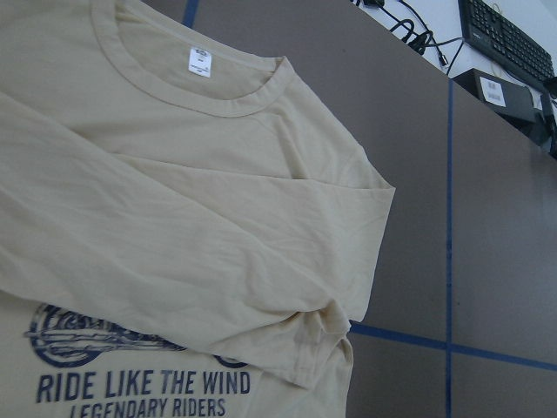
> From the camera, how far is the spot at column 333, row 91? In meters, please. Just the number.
0.465
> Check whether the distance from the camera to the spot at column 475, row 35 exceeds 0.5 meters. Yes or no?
Yes.
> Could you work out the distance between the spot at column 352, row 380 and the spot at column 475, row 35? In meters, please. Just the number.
0.835
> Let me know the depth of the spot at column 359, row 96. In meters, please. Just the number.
0.492
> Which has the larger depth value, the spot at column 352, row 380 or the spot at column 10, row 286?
spot at column 352, row 380
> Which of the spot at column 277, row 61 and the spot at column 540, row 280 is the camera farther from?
spot at column 540, row 280
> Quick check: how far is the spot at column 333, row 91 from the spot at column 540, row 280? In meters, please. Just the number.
0.496
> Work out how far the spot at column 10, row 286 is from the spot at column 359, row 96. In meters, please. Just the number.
0.404
